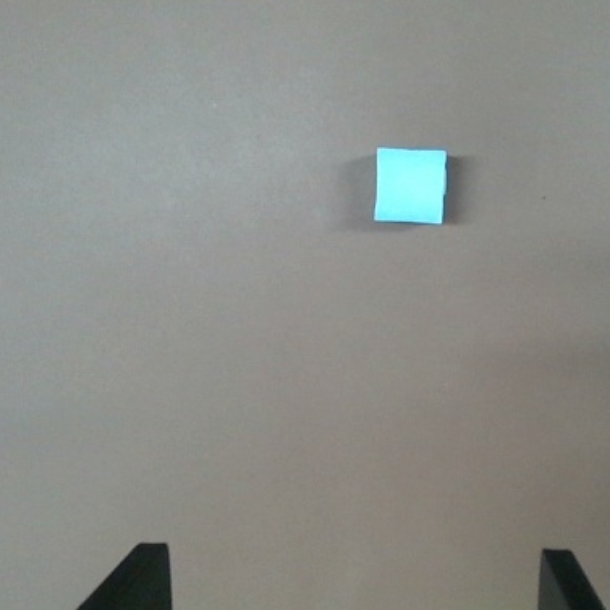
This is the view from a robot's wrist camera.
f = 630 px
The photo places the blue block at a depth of 21.2 inches.
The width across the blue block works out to 2.3 inches.
